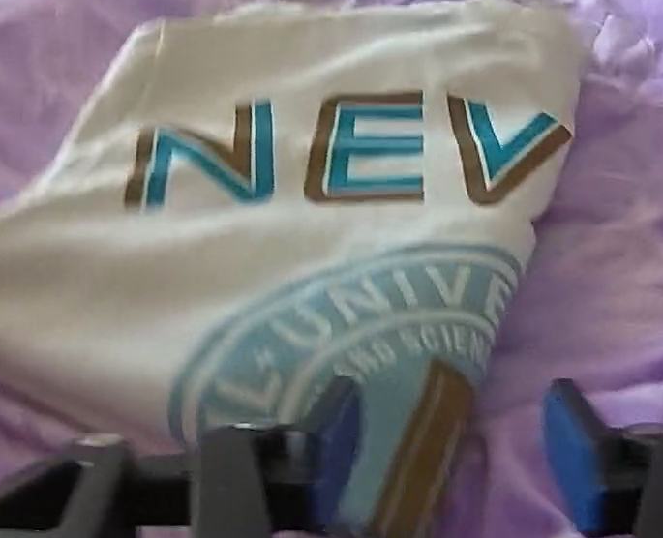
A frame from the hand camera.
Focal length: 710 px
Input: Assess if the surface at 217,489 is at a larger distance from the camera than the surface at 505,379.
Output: no
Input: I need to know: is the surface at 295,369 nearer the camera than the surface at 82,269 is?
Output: yes
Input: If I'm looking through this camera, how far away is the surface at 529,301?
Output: roughly 277 millimeters
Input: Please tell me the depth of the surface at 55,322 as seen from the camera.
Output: roughly 271 millimeters
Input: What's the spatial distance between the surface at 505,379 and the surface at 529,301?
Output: roughly 44 millimeters
